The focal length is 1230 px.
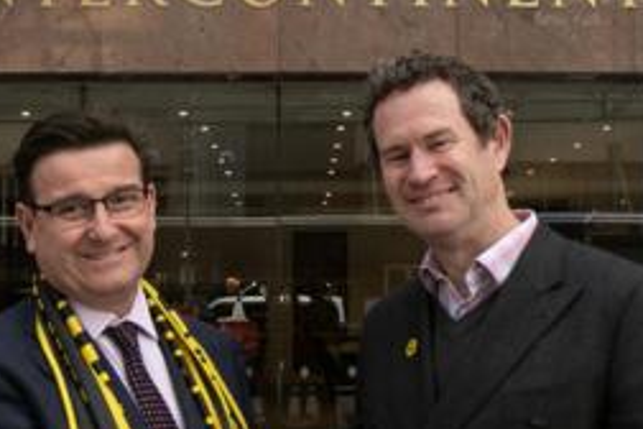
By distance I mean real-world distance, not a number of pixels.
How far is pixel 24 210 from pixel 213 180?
730 cm

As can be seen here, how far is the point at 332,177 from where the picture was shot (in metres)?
9.47

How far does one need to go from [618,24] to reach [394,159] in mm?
7292

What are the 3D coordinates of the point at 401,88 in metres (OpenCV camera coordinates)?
(0.15, -0.23, 2.23)

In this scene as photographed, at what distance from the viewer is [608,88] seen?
375 inches

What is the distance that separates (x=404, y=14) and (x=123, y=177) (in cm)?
705

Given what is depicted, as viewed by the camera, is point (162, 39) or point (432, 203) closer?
point (432, 203)

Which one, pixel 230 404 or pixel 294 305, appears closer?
pixel 230 404

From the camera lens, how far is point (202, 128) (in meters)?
9.53

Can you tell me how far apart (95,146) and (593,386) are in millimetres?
948

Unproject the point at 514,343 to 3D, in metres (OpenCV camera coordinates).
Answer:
(0.33, 0.22, 2.10)

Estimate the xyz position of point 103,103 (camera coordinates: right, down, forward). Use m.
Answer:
(-1.66, -0.85, 9.38)

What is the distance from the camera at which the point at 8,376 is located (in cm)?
202

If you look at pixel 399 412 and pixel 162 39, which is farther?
pixel 162 39

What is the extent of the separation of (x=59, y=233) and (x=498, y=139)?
82 centimetres

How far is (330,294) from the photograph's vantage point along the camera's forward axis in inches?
376

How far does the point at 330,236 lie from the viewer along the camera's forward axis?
954 centimetres

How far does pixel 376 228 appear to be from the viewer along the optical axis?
9512mm

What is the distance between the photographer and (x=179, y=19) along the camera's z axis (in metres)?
8.99

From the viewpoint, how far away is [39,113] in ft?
31.4

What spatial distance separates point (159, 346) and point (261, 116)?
7347 millimetres
